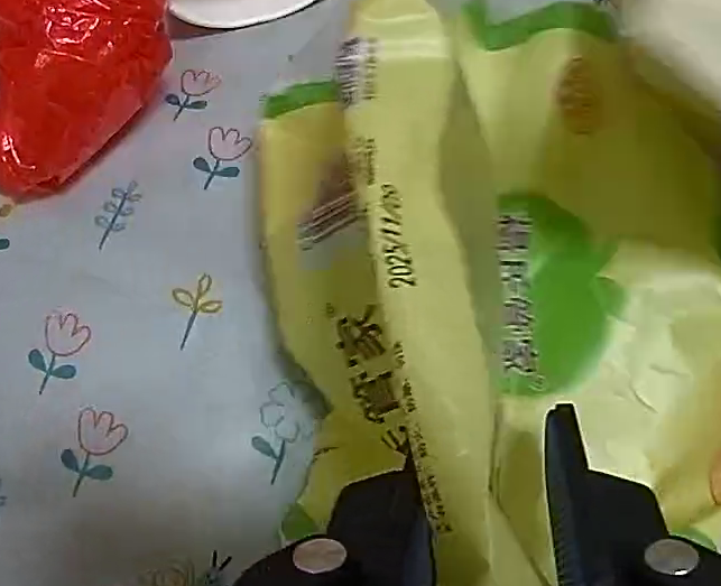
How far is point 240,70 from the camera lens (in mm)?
230

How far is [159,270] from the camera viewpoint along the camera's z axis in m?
0.19

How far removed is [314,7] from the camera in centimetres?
24.8

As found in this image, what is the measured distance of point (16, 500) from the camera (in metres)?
0.16

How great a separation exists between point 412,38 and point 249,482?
0.360ft

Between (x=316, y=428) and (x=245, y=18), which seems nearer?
(x=316, y=428)

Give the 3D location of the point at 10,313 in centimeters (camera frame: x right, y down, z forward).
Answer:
(-10.2, 0.7, 18.3)

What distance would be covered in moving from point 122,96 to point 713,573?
0.19 meters

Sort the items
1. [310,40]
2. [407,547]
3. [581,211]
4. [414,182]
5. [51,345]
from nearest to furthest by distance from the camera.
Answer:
[407,547], [414,182], [581,211], [51,345], [310,40]

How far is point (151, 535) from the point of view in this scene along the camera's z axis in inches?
6.23

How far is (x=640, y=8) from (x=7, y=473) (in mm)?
181

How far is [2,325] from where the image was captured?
18.1 cm

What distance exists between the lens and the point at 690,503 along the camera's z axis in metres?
0.12

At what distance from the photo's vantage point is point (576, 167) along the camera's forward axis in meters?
0.14

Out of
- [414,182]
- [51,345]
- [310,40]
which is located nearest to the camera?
[414,182]

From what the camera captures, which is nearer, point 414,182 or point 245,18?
point 414,182

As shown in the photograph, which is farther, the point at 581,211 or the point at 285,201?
the point at 285,201

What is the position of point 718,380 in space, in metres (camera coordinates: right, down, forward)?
(0.071, 0.019, 0.125)

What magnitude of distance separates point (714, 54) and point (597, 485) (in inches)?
2.87

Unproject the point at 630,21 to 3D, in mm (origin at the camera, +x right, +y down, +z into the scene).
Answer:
(45, -46, 104)

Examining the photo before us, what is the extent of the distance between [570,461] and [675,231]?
0.199ft

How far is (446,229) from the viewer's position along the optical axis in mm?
111

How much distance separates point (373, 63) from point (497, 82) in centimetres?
3.1
